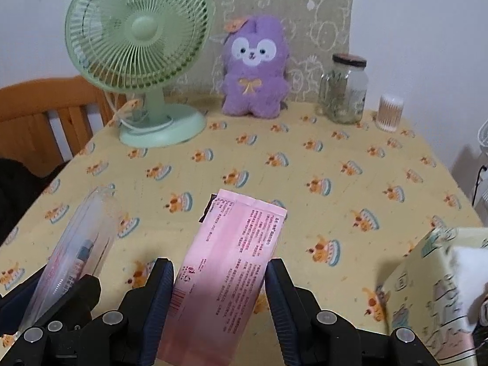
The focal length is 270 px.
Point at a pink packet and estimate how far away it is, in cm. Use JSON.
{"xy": [228, 279], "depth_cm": 11.6}
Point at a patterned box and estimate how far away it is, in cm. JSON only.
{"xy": [436, 292], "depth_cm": 12.7}
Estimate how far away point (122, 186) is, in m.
0.373
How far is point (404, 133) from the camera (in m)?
0.476
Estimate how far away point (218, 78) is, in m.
0.598
